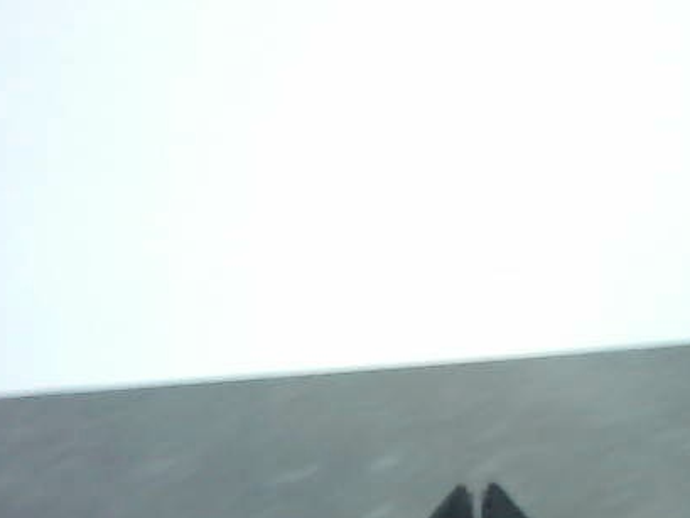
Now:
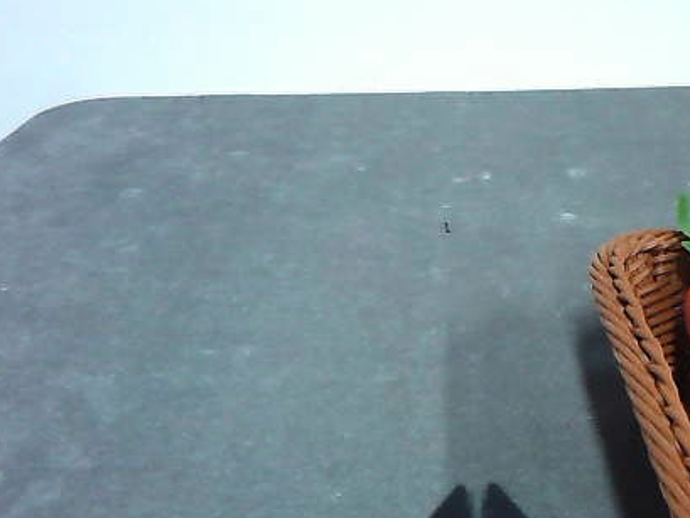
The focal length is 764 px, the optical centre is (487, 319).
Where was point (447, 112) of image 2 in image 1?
[269, 399]
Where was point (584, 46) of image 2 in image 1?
[390, 334]
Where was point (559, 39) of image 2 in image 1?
[368, 330]
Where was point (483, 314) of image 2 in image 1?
out of view
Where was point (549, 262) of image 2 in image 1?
out of view
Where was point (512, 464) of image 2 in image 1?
out of view
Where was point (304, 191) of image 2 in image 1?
[130, 506]
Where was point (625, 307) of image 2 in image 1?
out of view
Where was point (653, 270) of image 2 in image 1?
out of view
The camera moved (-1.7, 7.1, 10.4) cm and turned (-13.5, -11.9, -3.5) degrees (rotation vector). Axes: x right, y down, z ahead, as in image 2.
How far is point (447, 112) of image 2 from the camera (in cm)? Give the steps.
Same point in image 1: (269, 399)
Lens distortion: small
Corrected for the turn = (269, 399) rotated by (13.5, 11.9, 3.5) degrees = (434, 210)
Disparity in y = 210 - 112 = 98 px
Pixels from centre = 210 - 319 = -109 px
Depth = (focal length * move down - pixels from centre * move ahead) / disparity = (764 * 7.1 - (-109) * 10.4) / 98 = (5424.4 - (-1133.6)) / 98 = 6558 / 98 = 66.9 cm
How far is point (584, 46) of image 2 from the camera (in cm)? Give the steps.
Same point in image 1: (390, 334)
Lens distortion: small
Corrected for the turn = (390, 334) rotated by (13.5, 11.9, 3.5) degrees = (554, 150)
Disparity in y = 150 - 46 = 104 px
Pixels from centre = 150 - 319 = -169 px
Depth = (focal length * move down - pixels from centre * move ahead) / disparity = (764 * 7.1 - (-169) * 10.4) / 104 = (5424.4 - (-1757.6)) / 104 = 7182 / 104 = 69.1 cm
